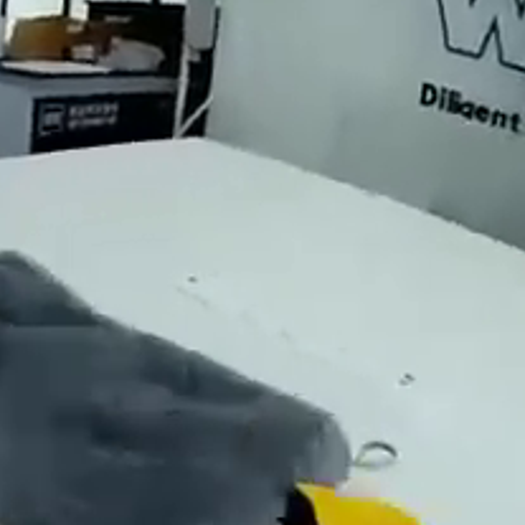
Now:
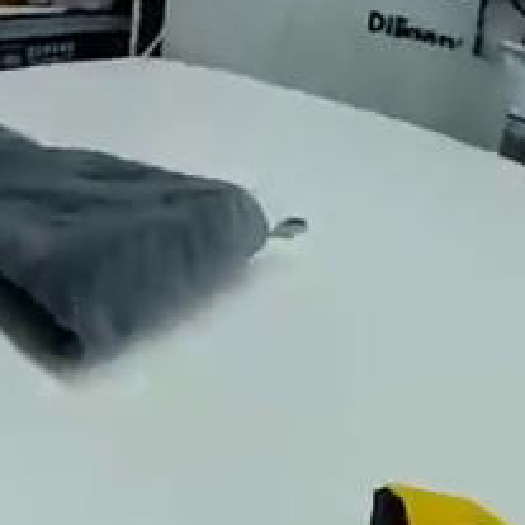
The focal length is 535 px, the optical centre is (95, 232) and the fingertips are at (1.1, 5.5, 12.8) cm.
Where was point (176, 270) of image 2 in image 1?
out of view
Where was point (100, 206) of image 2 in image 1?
[140, 451]
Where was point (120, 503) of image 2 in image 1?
out of view
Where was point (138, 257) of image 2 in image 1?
out of view
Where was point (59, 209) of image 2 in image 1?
[90, 448]
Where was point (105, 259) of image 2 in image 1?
out of view
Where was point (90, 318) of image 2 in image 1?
out of view
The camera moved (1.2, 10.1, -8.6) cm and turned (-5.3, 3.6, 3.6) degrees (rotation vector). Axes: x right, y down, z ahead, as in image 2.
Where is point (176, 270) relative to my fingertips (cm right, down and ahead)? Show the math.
In image 1: out of view, so can't triangulate
Estimated depth ≈ 30.9 cm
Right of the camera = (x − centre x) × depth / focal length = (176 − 95) × 30.9 / 535 = 4.7 cm
Down from the camera = (y − centre y) × depth / focal length = (270 − 232) × 30.9 / 535 = 2.2 cm
From the fingertips = (right, down, depth) − fingertips = (4.7, 2.2, 30.9) − (1.1, 5.5, 12.8) = (3.6, -3.3, 18.1) cm
Between the fingers? no
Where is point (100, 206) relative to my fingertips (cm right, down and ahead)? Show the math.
In image 1: (140, 451)
Lens distortion: significant, but it mostly cancels in the depth
Without the rotation = (140, 451) rotated by (5.3, -3.6, -3.6) degrees = (117, 392)
Shift in y = 392 − 206 = 186 px
Pixels from centre = 392 − 232 = 160 px
Depth = (focal length × move down − pixels from centre × move ahead) / shift = (535 × 10.1 − 160 × (-8.6)) / 186 = (5403.5 − (-1376)) / 186 = 6779.5 / 186 = 36.4 cm
Right of the camera = (x − centre x) × depth / focal length = (100 − 95) × 36.4 / 535 = 0.3 cm
Down from the camera = (y − centre y) × depth / focal length = (206 − 232) × 36.4 / 535 = -1.8 cm
From the fingertips = (right, down, depth) − fingertips = (0.3, -1.8, 36.4) − (1.1, 5.5, 12.8) = (-0.8, -7.3, 23.6) cm
Between the fingers? no
